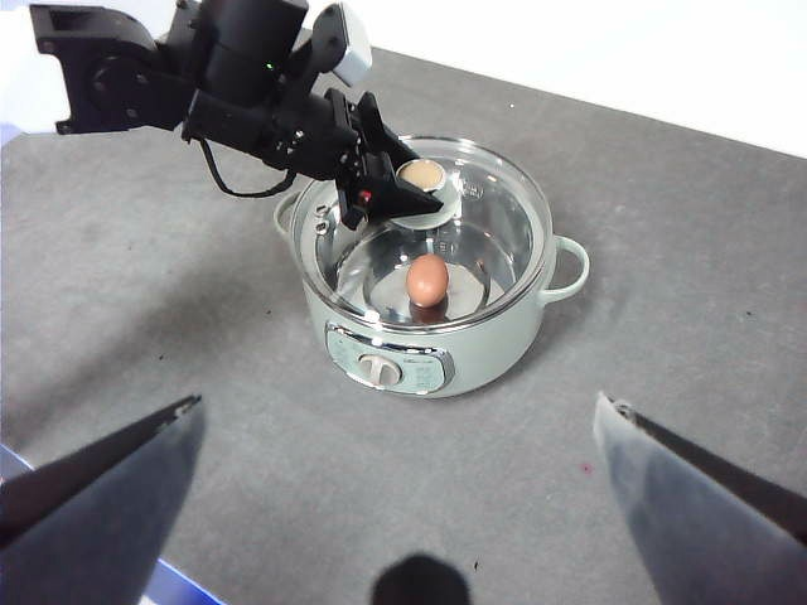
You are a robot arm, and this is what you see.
<question>How distant is the orange-brown egg from the gripper fingertips? Answer in cm. No need to be exact. Say it as you would aloud.</question>
<answer>Forty-two centimetres</answer>
<question>What forward distance along the gripper's axis separates the fingertips from the pot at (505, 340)? Answer in cm. No need to be exact. Say it as you would aloud.</question>
<answer>Thirty-four centimetres</answer>
